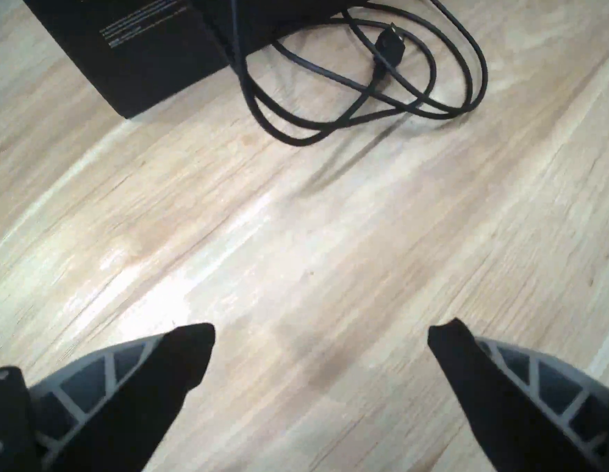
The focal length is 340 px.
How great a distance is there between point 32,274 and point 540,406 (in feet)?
0.683

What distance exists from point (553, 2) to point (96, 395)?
1.117ft

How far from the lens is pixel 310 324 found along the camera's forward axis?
15.3 centimetres

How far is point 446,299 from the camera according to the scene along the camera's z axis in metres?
0.157

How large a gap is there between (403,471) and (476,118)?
0.186 meters

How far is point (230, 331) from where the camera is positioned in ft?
0.499

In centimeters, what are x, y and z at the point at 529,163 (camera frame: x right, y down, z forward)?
(12.5, -4.1, 17.4)

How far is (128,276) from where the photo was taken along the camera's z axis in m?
0.156

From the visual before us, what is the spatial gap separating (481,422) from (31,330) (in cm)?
19.3

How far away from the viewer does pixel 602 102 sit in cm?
18.6

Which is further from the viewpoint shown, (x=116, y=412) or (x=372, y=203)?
(x=372, y=203)

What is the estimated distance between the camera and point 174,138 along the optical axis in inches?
6.77

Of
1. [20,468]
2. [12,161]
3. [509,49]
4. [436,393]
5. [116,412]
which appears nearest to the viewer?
[20,468]

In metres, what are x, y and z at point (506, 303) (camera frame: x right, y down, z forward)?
(0.101, 0.033, 0.157)

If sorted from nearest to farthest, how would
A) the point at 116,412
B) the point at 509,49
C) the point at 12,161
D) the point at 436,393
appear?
the point at 116,412
the point at 436,393
the point at 12,161
the point at 509,49

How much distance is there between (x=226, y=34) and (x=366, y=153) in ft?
0.300

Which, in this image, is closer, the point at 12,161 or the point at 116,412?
the point at 116,412

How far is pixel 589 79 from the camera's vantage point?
0.189 meters

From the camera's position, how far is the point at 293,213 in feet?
0.540

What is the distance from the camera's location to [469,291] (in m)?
0.158

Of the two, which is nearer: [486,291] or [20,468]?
[20,468]

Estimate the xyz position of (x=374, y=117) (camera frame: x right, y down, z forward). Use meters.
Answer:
(0.034, -0.059, 0.162)

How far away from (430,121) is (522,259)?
88 millimetres
